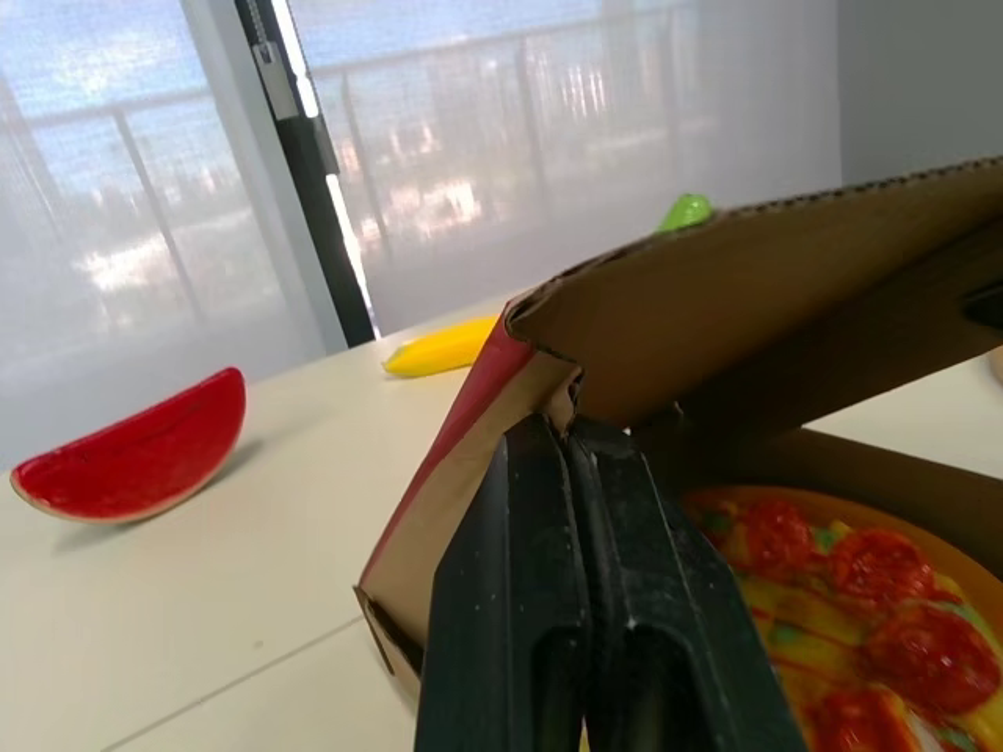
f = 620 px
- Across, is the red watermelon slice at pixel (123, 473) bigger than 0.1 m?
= no
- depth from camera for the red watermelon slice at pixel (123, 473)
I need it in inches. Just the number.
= 15.3
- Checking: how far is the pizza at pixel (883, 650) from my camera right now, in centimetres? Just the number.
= 18.3
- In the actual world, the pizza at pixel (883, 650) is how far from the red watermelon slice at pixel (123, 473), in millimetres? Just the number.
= 408
